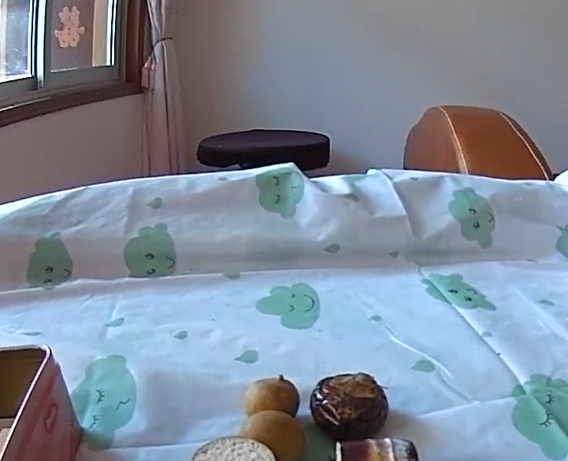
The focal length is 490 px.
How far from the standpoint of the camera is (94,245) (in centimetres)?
38.4

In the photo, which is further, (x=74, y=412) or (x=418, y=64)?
(x=418, y=64)

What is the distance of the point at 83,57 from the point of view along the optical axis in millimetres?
1989

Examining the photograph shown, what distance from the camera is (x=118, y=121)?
2.120 metres

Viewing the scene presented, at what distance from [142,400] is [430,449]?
0.147 metres

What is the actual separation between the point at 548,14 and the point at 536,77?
0.371 m

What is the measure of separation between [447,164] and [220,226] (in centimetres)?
116.7

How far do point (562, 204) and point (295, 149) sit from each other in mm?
1651

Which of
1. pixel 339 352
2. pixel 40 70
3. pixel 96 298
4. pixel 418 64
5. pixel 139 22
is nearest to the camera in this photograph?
pixel 339 352

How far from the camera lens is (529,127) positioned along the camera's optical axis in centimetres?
228.7

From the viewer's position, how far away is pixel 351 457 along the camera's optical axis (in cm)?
15.6

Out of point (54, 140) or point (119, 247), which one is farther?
point (54, 140)

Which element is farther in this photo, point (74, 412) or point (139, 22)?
point (139, 22)

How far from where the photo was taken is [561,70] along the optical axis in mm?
2156

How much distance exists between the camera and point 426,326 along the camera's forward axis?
0.973ft

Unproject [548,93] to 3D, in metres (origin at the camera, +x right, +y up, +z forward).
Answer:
(1.313, 0.809, 2.210)

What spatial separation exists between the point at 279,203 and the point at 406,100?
85.15 inches

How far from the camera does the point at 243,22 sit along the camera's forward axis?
2.409 m

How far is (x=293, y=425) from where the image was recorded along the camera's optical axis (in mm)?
192

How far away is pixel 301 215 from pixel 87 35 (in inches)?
81.07

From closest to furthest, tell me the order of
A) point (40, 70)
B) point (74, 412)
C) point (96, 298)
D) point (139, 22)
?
point (74, 412) → point (96, 298) → point (40, 70) → point (139, 22)

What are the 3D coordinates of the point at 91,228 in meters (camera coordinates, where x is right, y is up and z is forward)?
(-0.164, 0.010, 0.391)

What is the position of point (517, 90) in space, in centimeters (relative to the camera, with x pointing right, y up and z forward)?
(114.6, 80.1, 224.5)
